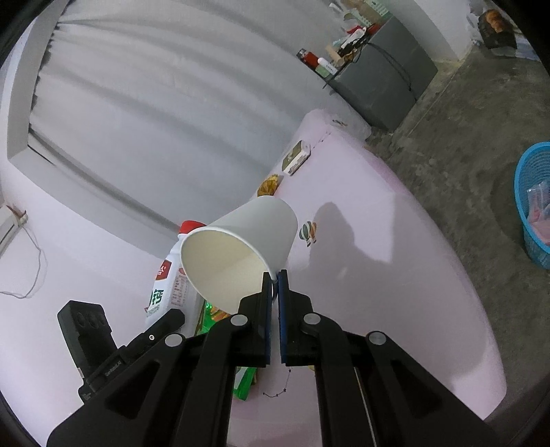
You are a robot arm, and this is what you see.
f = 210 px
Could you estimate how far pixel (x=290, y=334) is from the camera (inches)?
about 2.7 inches
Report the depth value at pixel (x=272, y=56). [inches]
about 29.5 inches
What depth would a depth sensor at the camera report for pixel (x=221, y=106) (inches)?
about 34.5 inches
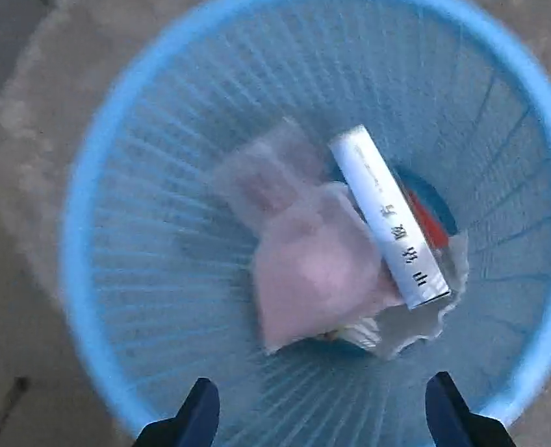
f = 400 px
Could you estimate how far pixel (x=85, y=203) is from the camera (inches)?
about 8.2 inches
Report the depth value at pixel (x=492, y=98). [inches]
about 5.7 inches
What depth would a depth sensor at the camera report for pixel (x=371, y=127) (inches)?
about 10.6 inches
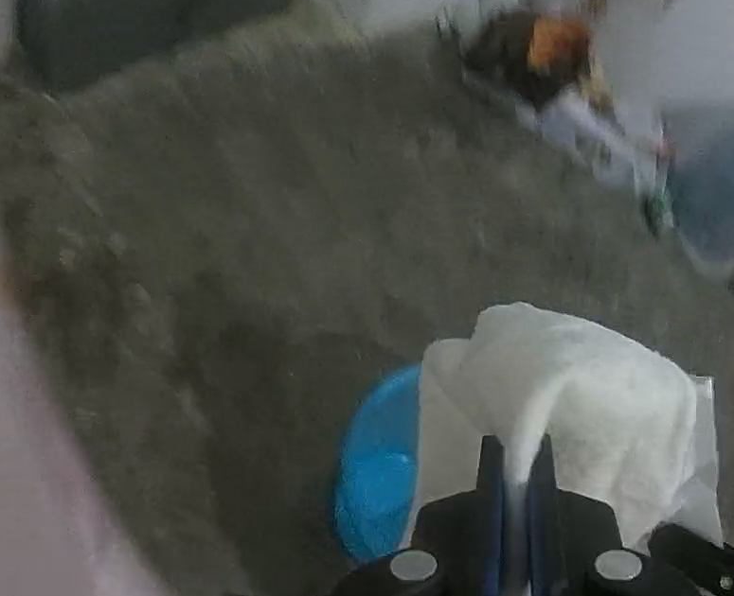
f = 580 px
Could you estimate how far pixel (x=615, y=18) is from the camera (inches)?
about 44.2 inches
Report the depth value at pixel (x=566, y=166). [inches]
about 47.4 inches
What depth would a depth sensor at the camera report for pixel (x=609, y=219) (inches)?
about 45.9 inches
